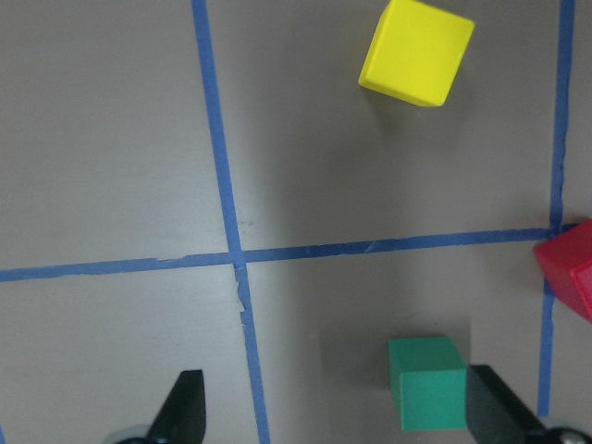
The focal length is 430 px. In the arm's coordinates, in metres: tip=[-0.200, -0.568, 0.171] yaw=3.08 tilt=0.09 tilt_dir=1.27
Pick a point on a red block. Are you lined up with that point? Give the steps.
Red block: pixel (564, 256)
Going straight down, the gripper lands at: (321, 251)
Error right in the image ≈ 0.167 m
Error up in the image ≈ 0.003 m
Image right, in the arm's axes = (cos(yaw), sin(yaw)) = (cos(3.08), sin(3.08)) = (-0.998, 0.062)
Image up, in the arm's axes = (-sin(yaw), cos(yaw)) = (-0.062, -0.998)
Move = error right × image right + error up × image up = 0.167 × (-0.998, 0.062) + 0.003 × (-0.062, -0.998) = (-0.167, 0.007) m
Goal = tip + move = (-0.200, -0.568) + (-0.167, 0.007) = (-0.367, -0.561) m
Length of the move = √((-0.167)² + 0.007²) = 0.167 m
Lined up (within 0.02 m)? 0.167 ≥ 0.02, so no
